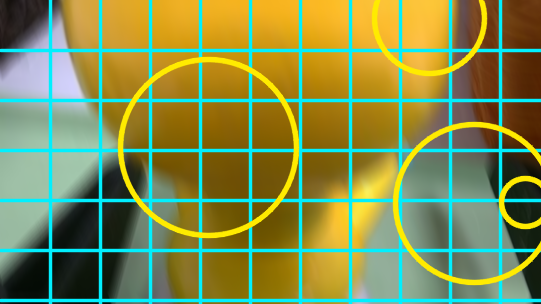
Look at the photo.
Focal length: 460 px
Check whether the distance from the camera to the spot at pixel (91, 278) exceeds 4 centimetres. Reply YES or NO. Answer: YES.
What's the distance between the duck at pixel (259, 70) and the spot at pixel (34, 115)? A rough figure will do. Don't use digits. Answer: Eighteen centimetres.
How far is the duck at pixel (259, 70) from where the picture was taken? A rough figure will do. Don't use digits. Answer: Five centimetres.
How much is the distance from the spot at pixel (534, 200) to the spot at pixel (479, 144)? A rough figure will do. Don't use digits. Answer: Nine centimetres.
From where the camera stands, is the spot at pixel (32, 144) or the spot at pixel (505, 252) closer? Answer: The spot at pixel (505, 252).
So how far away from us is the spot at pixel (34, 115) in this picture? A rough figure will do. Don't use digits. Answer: Twenty centimetres.
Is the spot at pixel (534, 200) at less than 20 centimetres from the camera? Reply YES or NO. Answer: YES.
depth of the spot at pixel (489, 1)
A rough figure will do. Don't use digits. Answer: Twelve centimetres.
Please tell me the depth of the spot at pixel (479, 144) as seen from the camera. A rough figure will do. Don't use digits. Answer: Nineteen centimetres.
